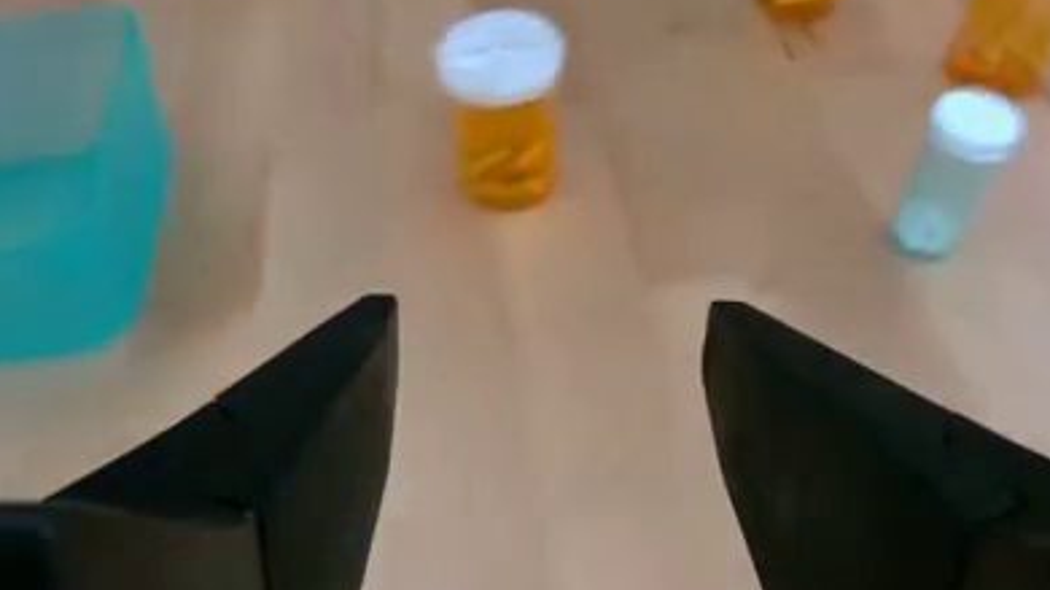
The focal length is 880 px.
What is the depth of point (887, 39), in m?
0.40
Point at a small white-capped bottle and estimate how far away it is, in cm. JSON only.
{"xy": [973, 114], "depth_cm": 27.8}
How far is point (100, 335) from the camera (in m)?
0.30
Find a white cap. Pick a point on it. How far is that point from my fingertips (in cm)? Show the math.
Where the fingertips would meet: at (557, 345), depth: about 11.0 cm
White cap: at (502, 47), depth: about 30.4 cm
Forward = object depth - fingertip depth = 30.4 - 11.0 = 19.4 cm
Right of the fingertips: about -0.1 cm
Down from the fingertips: about -7.0 cm
Total distance = sqrt(forward^2 + right^2 + down^2) = sqrt(19.4^2 + (-0.1)^2 + (-7.0)^2) = 20.6 cm
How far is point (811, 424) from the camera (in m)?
0.08
